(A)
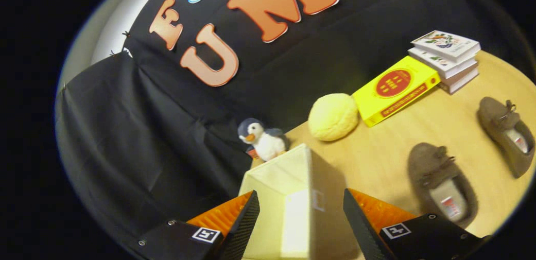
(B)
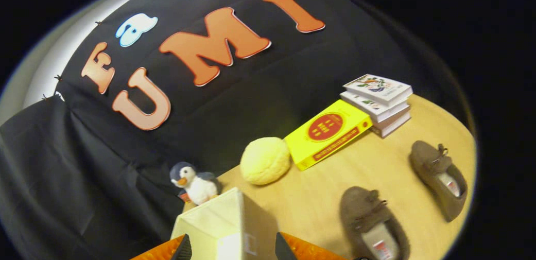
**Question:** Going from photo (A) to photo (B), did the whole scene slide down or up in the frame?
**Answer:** Down.

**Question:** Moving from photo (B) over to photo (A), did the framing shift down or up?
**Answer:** Down.

